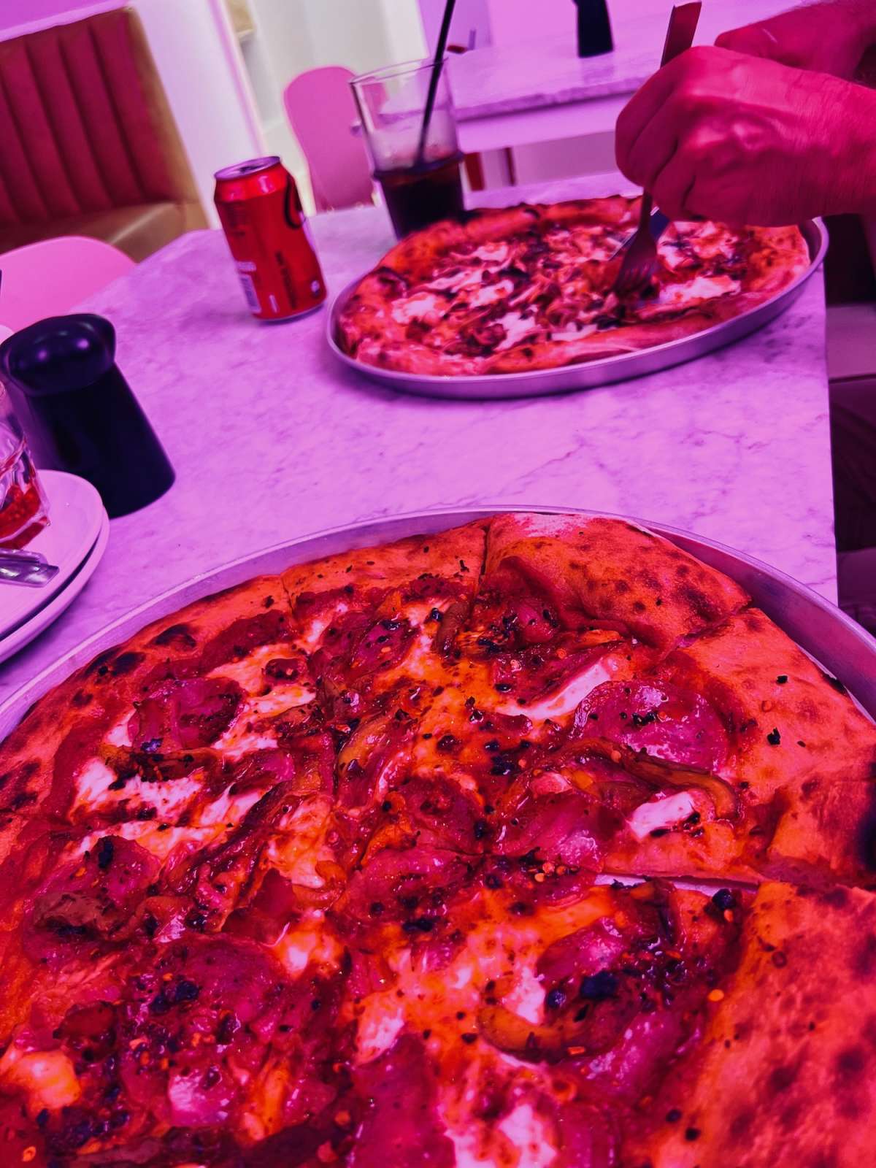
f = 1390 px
the surface at (636, 640) z distance from camera ... 69.2 centimetres
foreground pick, the round metal pizza tray at (589, 367) vs the small glass tumbler at (406, 147) ... The round metal pizza tray
the surface at (466, 730)-the red soda can closer to camera ... The surface at (466, 730)
the pizza on far plate at (555, 290) depth estimate ... 98.9 centimetres
range to the surface at (855, 436) ... 103.1 centimetres
the surface at (262, 455) depth estimate ... 90.1 centimetres
